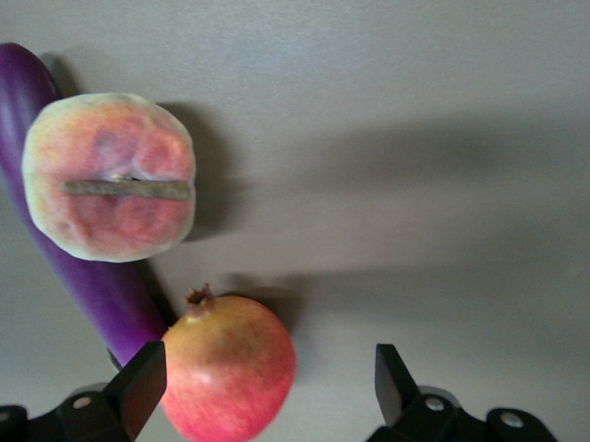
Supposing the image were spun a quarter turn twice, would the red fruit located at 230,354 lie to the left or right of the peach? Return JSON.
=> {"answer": "left"}
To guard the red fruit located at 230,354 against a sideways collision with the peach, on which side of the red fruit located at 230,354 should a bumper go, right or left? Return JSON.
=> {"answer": "left"}
